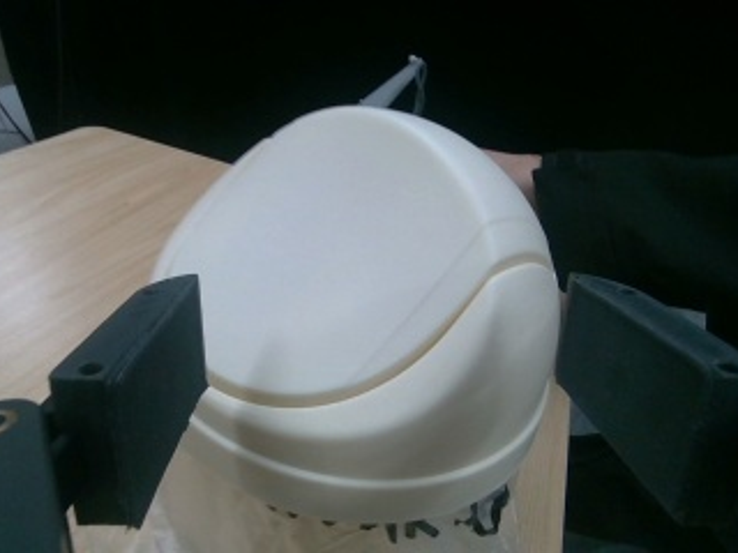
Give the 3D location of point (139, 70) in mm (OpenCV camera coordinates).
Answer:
(-652, -587, 1371)

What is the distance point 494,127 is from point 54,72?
45.80 inches

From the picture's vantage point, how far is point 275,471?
135 millimetres

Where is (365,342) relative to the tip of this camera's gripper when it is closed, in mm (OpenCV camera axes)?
(-2, 10, 23)

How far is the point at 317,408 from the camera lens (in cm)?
13.3

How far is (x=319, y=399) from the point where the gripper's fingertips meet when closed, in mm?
35

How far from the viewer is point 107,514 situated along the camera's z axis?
2.63 inches

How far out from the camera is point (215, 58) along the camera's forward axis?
1.17 metres

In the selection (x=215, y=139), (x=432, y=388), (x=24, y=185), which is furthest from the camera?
(x=215, y=139)

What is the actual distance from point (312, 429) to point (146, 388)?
66 millimetres

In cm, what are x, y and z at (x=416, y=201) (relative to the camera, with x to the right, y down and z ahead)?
(1.4, -2.2, 14.9)

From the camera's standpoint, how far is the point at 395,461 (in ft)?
0.43

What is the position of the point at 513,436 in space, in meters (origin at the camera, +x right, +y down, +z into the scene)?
(0.041, 0.046, 0.145)

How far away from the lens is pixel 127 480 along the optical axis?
6.6 cm

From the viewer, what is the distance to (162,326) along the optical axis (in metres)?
0.08

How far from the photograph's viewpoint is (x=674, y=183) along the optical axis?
0.34 meters

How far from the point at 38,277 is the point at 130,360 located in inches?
14.56

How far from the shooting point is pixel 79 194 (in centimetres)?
47.3

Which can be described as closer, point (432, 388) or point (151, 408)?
point (151, 408)

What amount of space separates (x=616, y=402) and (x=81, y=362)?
0.276 feet

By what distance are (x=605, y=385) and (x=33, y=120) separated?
1.62 metres

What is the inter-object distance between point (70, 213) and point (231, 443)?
0.41 m

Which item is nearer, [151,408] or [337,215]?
[151,408]

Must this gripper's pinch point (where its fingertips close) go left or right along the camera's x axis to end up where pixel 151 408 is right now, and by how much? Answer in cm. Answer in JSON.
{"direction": "left", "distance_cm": 3.4}

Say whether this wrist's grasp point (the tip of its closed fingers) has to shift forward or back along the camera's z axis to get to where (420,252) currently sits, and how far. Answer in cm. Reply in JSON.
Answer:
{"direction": "forward", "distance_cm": 2.9}

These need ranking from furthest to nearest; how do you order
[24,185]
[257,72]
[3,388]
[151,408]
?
[257,72]
[24,185]
[3,388]
[151,408]
